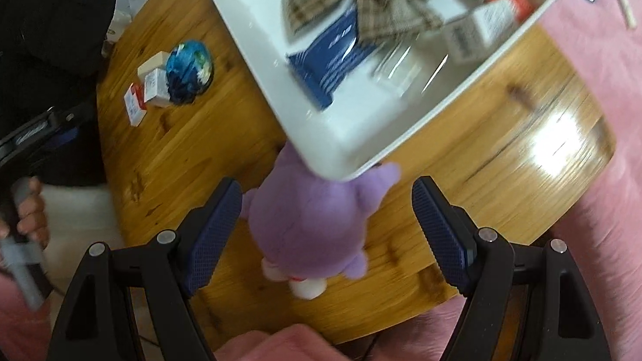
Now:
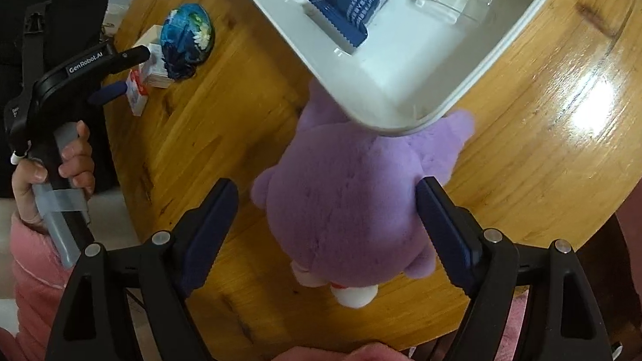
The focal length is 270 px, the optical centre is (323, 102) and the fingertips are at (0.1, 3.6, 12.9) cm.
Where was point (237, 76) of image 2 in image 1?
[230, 111]
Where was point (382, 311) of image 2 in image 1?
[328, 307]
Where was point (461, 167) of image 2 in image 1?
[389, 204]
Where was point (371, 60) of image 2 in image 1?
[335, 117]
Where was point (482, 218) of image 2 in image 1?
[404, 241]
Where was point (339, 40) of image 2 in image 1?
[313, 100]
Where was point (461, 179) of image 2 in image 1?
[389, 211]
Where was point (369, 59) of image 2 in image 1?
[334, 117]
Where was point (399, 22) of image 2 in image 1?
[359, 91]
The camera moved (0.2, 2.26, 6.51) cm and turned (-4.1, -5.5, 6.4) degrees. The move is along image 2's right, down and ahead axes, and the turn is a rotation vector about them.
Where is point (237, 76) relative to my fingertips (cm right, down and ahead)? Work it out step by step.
In image 1: (230, 111)
Lens distortion: too large to triangulate
Depth ≈ 23.7 cm
Right of the camera ≈ -7.9 cm
Down from the camera ≈ -2.4 cm
From the fingertips = (right, down, depth) − fingertips = (-7.9, -2.4, 23.7) − (0.1, 3.6, 12.9) = (-8.0, -6.0, 10.8) cm
Would closing now pinch that exact spot? no
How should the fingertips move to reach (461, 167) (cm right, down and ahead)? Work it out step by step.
In image 1: (389, 204)
Lens distortion: too large to triangulate
Depth ≈ 15.1 cm
Right of the camera ≈ 8.7 cm
Down from the camera ≈ 4.1 cm
From the fingertips = (right, down, depth) − fingertips = (8.7, 4.1, 15.1) − (0.1, 3.6, 12.9) = (8.6, 0.5, 2.2) cm
Would closing now pinch that exact spot? no
